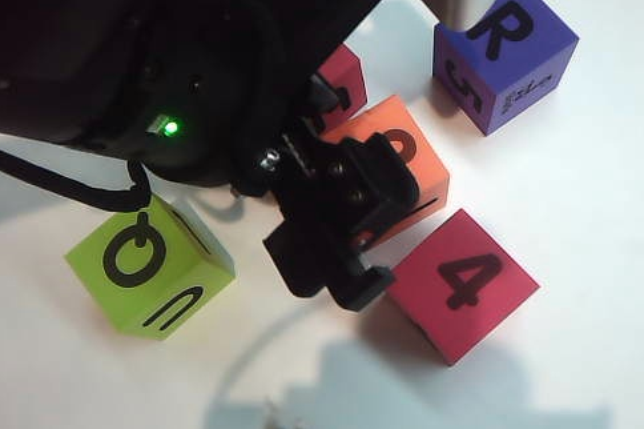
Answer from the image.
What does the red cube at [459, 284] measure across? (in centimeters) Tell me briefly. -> Best guess: 5.1cm.
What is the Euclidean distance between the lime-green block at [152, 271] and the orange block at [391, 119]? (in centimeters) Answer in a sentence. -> It comes to 13.7cm.
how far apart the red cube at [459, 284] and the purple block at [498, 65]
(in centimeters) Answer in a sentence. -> They're about 11.0cm apart.
